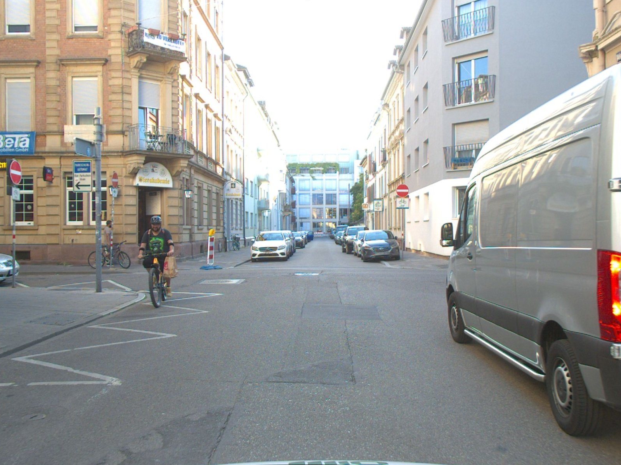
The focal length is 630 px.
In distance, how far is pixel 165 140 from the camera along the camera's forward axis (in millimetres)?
27302

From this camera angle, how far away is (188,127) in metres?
30.0

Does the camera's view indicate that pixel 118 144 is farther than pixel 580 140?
Yes

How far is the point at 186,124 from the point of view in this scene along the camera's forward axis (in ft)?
98.3

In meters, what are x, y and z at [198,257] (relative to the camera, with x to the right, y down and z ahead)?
(-5.67, 1.19, 31.81)

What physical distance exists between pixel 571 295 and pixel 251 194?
171 ft

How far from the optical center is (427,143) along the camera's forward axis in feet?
108

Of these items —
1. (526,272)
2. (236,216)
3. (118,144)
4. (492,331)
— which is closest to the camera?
(526,272)

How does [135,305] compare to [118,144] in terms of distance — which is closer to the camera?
[135,305]

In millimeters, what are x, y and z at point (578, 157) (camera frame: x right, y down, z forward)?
(2020, -545, 4748)

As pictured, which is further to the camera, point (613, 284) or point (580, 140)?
point (580, 140)

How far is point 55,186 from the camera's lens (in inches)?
1021

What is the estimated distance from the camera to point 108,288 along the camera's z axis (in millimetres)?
16270

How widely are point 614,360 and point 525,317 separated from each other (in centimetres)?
172

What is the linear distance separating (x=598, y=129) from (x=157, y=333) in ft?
21.5

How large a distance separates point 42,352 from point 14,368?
40.1 inches

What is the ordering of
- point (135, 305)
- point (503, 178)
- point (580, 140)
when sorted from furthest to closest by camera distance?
point (135, 305) → point (503, 178) → point (580, 140)

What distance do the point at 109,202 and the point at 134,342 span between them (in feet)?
61.8

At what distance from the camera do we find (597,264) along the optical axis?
4390 mm

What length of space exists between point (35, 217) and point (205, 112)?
11.9 meters

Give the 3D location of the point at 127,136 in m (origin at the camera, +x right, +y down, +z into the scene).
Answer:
(-7.60, -3.81, 25.96)

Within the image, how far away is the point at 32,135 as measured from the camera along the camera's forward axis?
26.0 meters

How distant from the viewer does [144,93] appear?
26.9 metres
